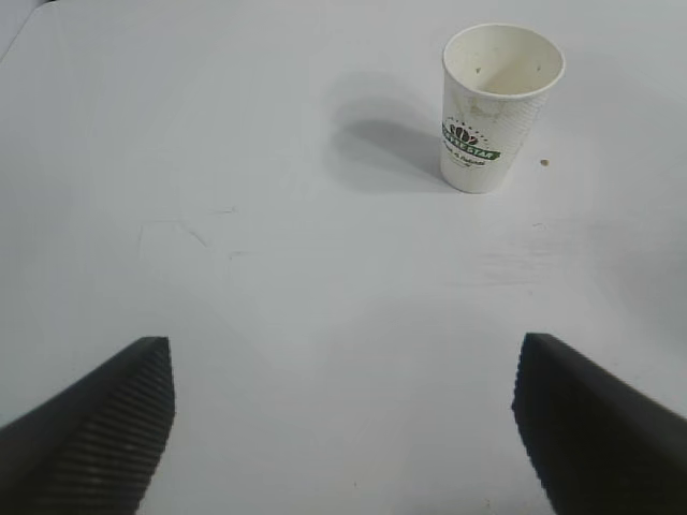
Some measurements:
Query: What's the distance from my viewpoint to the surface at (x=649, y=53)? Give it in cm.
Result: approximately 59.5 cm
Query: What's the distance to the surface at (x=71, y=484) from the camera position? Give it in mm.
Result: approximately 80 mm
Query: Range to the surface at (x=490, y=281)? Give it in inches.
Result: approximately 17.1 in
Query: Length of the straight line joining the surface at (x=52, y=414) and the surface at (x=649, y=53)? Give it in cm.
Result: approximately 66.7 cm
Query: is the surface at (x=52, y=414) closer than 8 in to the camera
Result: yes
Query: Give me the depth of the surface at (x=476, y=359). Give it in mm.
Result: approximately 396 mm
